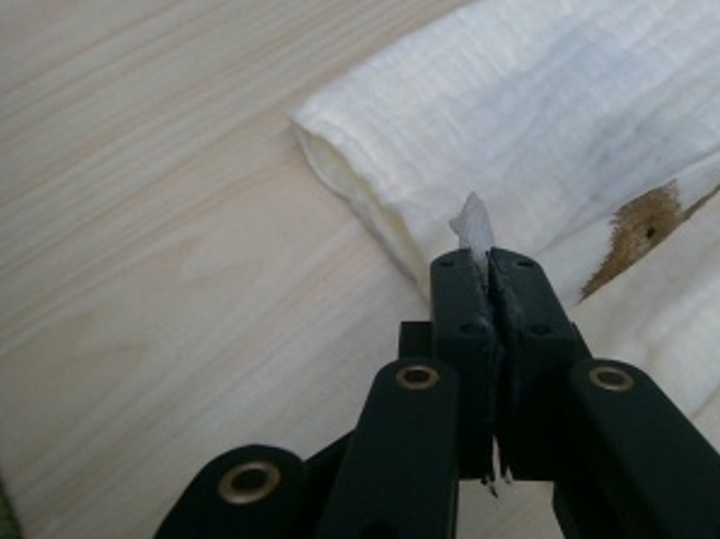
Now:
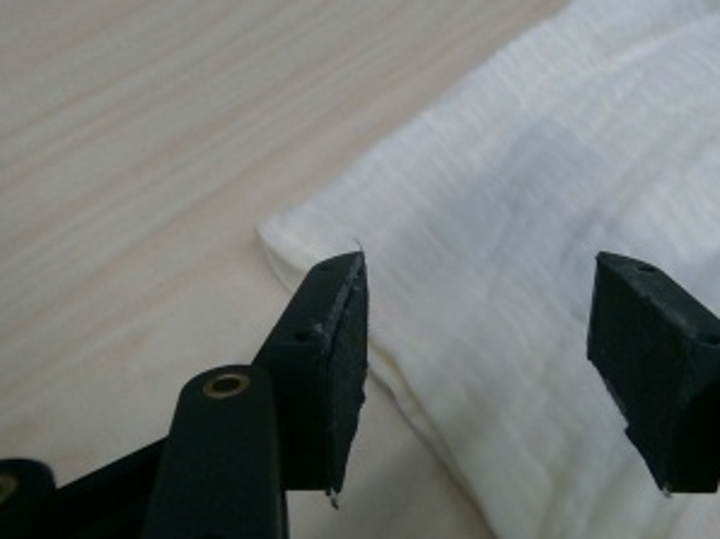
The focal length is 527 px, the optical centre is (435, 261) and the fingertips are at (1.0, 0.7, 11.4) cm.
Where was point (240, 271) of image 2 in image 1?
[287, 180]
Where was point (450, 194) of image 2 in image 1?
[478, 84]
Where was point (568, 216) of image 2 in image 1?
[600, 114]
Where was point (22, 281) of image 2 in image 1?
[86, 188]
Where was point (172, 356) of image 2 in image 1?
[223, 262]
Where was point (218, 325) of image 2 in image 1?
[267, 235]
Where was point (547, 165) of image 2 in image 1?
[584, 65]
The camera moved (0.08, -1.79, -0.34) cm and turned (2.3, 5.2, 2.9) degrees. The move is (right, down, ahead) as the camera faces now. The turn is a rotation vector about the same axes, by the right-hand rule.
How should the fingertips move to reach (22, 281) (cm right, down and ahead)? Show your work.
In image 1: (86, 188)
Lens distortion: small
Without the rotation = (86, 188) rotated by (-2.3, -5.2, -2.9) degrees = (11, 225)
Parallax in y = 225 - 281 = -56 px
Pixels from centre = 225 - 261 = -36 px
Depth = (focal length · move down - pixels from centre · move ahead) / parallax = (527 · (-1.79) - (-36) · (-0.34)) / (-56) = (-943.33 - 12.24) / (-56) = -955.57 / (-56) = 17.1 cm
Right of the camera ≈ -13.6 cm
Down from the camera ≈ 0.7 cm
Offset = (right, down, depth) - fingertips = (-13.6, 0.7, 17.1) - (1.0, 0.7, 11.4) = (-14.6, 0.0, 5.7) cm
Would closing now pinch that exact spot? no
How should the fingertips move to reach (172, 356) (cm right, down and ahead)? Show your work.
In image 1: (223, 262)
Lens distortion: small
Without the rotation = (223, 262) rotated by (-2.3, -5.2, -2.9) degrees = (166, 296)
Parallax in y = 296 - 356 = -60 px
Pixels from centre = 296 - 261 = 35 px
Depth = (focal length · move down - pixels from centre · move ahead) / parallax = (527 · (-1.79) - 35 · (-0.34)) / (-60) = (-943.33 - (-11.9)) / (-60) = -931.43 / (-60) = 15.5 cm
Right of the camera = (x - centre x) · depth / focal length = (172 - 435) · 15.5 / 527 = -7.7 cm
Down from the camera = (y - centre y) · depth / focal length = (356 - 261) · 15.5 / 527 = 2.8 cm
Offset = (right, down, depth) - fingertips = (-7.7, 2.8, 15.5) - (1.0, 0.7, 11.4) = (-8.7, 2.1, 4.1) cm
Would closing now pinch that exact spot? no
